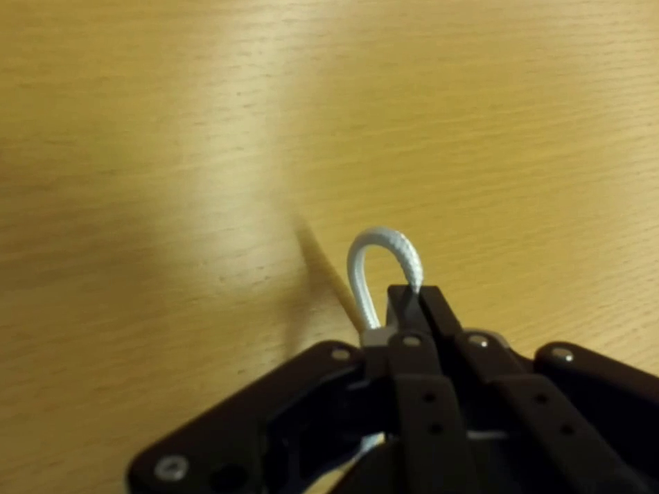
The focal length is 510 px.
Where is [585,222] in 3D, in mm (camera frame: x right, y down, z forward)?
(137, -13, 274)

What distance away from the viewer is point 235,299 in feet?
0.647

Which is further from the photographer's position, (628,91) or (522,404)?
(628,91)

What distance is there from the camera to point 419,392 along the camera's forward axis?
0.325 feet

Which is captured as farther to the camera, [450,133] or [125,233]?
[450,133]

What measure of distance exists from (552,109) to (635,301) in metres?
0.121

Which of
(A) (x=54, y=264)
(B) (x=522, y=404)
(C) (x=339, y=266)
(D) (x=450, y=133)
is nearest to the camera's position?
(B) (x=522, y=404)

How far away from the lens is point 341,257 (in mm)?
215

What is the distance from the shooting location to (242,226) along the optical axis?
0.198 metres

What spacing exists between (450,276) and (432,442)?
0.527 ft

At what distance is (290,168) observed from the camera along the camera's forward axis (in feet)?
0.675

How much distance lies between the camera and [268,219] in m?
0.202

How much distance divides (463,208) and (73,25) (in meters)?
0.175

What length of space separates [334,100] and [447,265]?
91mm

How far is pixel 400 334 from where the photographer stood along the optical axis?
13.0cm

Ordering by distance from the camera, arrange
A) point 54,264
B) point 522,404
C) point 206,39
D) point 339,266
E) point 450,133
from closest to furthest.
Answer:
point 522,404
point 54,264
point 206,39
point 339,266
point 450,133

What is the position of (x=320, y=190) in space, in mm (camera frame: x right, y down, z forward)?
(-4, -24, 211)

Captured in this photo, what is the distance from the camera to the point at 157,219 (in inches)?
7.30

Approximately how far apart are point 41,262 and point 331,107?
124 millimetres

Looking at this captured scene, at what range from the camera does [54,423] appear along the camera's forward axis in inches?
6.78

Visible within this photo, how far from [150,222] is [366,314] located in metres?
0.092

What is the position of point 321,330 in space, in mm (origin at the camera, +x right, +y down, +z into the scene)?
(-4, 35, 212)

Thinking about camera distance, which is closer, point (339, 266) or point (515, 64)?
point (339, 266)
